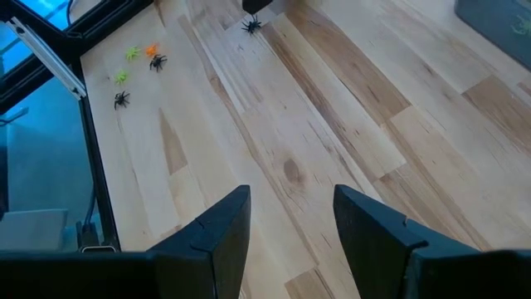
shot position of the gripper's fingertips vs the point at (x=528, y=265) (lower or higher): Higher.
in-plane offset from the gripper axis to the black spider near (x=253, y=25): Left by 3.8 centimetres / up by 8.9 centimetres.
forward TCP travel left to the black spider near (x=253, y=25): 35.9 centimetres.
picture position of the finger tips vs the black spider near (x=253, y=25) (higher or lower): Lower.
